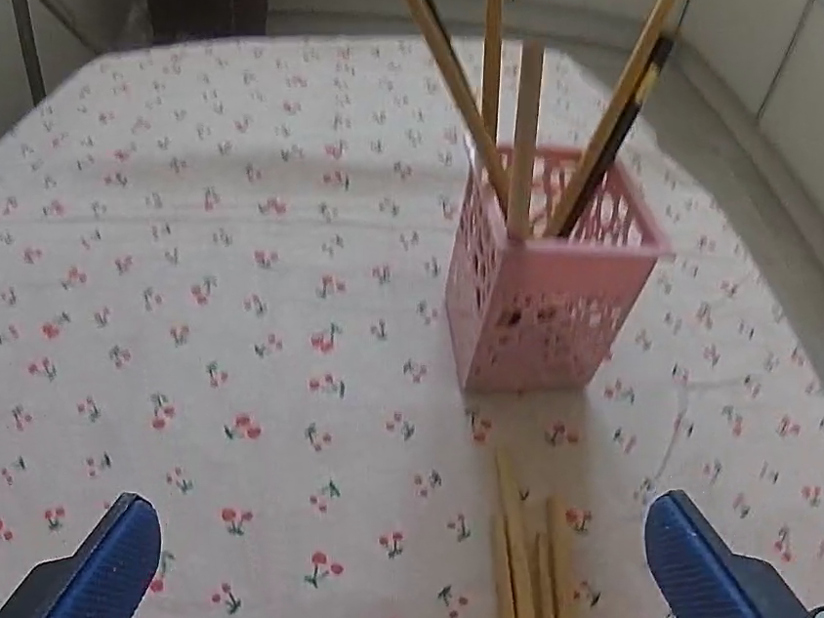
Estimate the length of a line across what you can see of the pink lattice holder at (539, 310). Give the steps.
Physical size ≈ 11.8 cm
Edge pixels: (557, 147), (557, 388)
Size in the image = 388 - 147 = 241 px
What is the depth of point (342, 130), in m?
0.412
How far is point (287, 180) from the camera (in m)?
0.380
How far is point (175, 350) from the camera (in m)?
0.293
